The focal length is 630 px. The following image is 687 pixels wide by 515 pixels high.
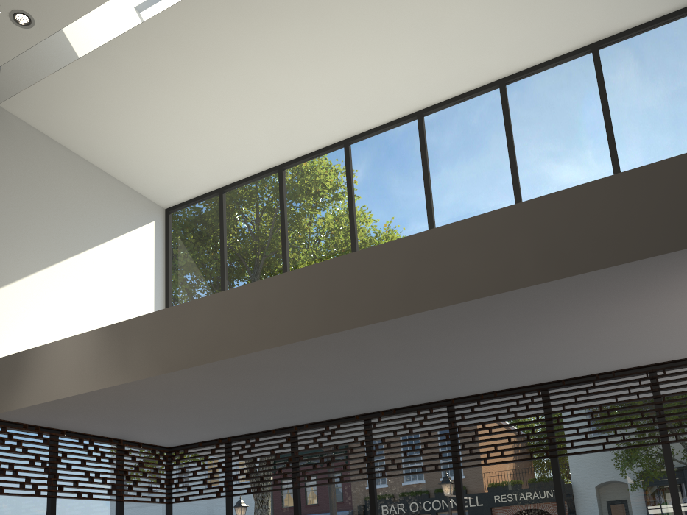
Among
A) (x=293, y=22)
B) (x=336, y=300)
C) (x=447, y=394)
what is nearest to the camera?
(x=336, y=300)

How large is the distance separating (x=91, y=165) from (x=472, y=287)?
5.48m

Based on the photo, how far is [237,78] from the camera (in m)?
6.62

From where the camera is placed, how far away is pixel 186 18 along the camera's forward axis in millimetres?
5970

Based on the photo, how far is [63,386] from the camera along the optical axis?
16.2 ft

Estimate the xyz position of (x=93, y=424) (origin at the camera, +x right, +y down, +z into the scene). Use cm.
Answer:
(-237, 155, 582)

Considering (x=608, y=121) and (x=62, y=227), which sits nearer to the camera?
(x=608, y=121)

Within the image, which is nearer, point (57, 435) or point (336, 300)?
point (336, 300)

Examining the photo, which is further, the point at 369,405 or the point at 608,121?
the point at 608,121

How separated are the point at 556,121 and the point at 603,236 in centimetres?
330

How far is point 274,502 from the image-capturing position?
6.28m

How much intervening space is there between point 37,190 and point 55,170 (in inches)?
15.6

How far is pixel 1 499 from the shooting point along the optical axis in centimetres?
524

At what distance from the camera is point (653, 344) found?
4.60 metres

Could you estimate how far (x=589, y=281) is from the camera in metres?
3.47

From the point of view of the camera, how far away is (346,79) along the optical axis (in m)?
6.73

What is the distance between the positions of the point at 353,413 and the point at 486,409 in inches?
51.0

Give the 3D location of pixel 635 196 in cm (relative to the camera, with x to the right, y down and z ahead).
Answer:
(149, -30, 341)

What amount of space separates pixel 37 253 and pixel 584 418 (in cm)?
543

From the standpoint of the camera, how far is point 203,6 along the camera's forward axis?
588 centimetres

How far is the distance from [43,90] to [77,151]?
0.95 m

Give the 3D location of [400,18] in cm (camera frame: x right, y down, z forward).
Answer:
(49, -201, 612)

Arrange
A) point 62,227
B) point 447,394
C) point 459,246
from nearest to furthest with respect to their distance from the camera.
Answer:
point 459,246, point 447,394, point 62,227
